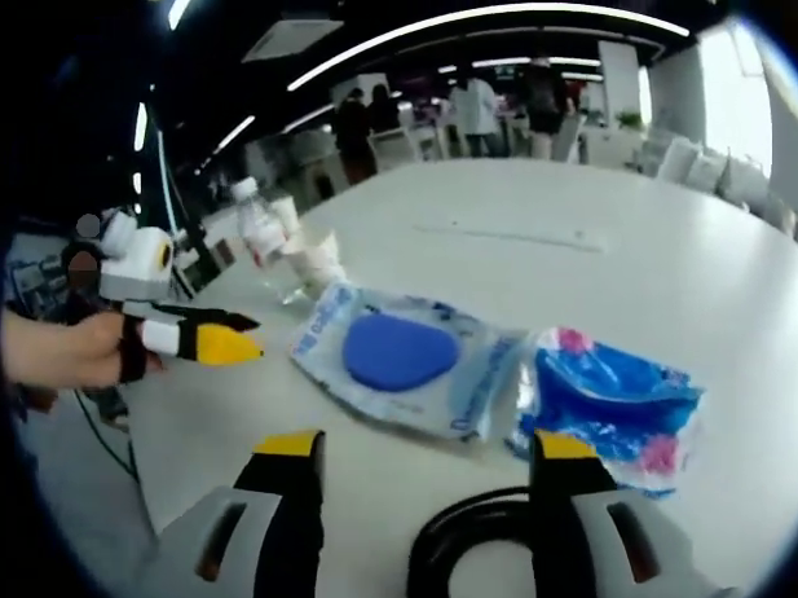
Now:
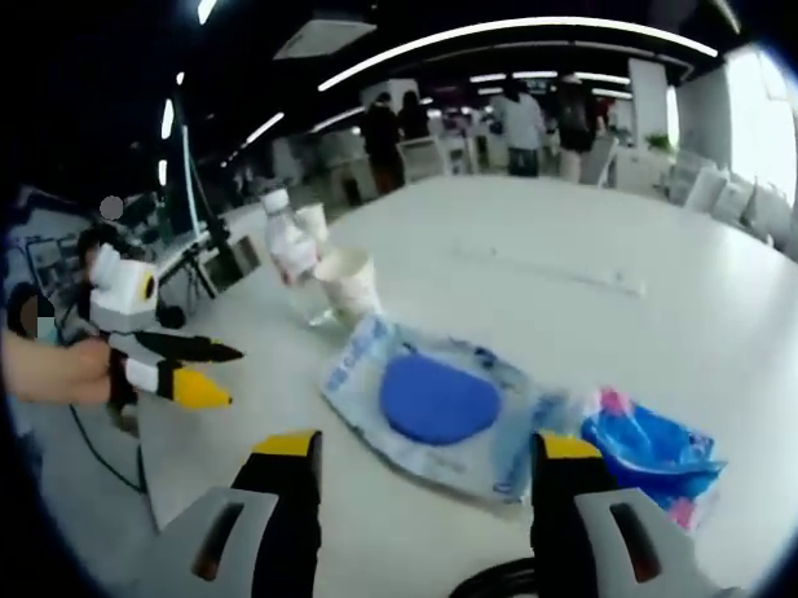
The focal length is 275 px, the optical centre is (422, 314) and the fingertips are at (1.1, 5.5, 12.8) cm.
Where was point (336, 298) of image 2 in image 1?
[303, 270]
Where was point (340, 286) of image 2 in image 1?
[306, 257]
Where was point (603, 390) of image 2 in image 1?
[561, 331]
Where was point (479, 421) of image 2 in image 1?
[437, 366]
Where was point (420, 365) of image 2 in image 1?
[382, 323]
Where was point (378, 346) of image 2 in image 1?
[342, 310]
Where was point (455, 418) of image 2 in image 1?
[414, 366]
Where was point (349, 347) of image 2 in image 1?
[316, 314]
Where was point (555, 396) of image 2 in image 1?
[511, 338]
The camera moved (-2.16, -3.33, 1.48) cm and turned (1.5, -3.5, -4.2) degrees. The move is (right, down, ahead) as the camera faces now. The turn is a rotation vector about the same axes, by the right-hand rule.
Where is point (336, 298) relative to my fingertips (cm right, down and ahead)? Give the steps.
Match in image 1: (303, 270)
Lens distortion: too large to triangulate
Depth by eye ≈ 26.9 cm
Right of the camera ≈ -8.7 cm
Down from the camera ≈ -1.6 cm
From the fingertips = (right, down, depth) - fingertips = (-8.7, -1.6, 26.9) - (1.1, 5.5, 12.8) = (-9.8, -7.1, 14.1) cm
Is that point where the fingertips would close? no
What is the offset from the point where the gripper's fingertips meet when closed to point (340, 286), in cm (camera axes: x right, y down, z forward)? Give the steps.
Match in image 1: (306, 257)
Lens distortion: too large to triangulate
Depth by eye ≈ 25.8 cm
Right of the camera ≈ -8.0 cm
Down from the camera ≈ -2.7 cm
From the fingertips = (right, down, depth) - fingertips = (-8.0, -2.7, 25.8) - (1.1, 5.5, 12.8) = (-9.1, -8.2, 13.0) cm
Is that point where the fingertips would close? no
